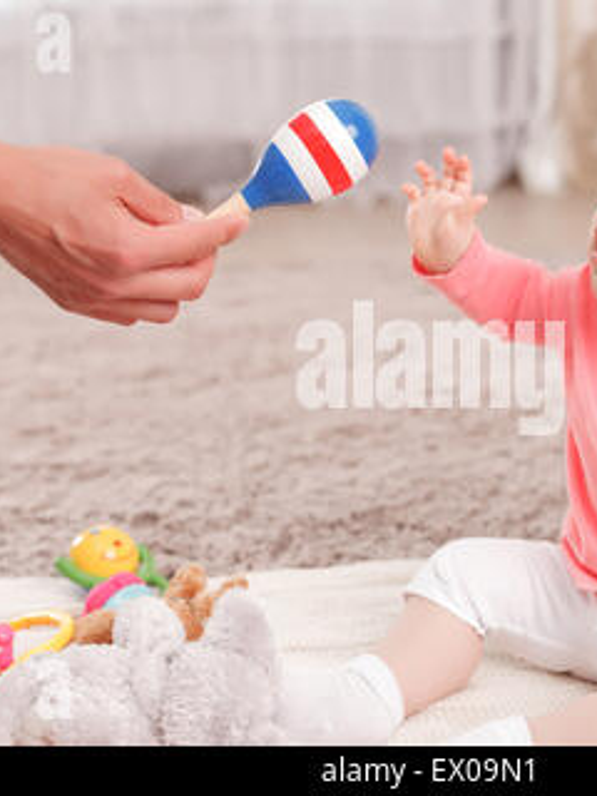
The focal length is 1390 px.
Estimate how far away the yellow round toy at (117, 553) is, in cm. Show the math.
Opposite edges: (54, 564), (155, 561)
Actual size ≈ 8.1 cm
Apparent size = √((155 - 54)² + (564 - 561)²) = 101 px
Depth = focal length × actual size / apparent size = 1390 × 8.1 / 101 = 111.5 cm
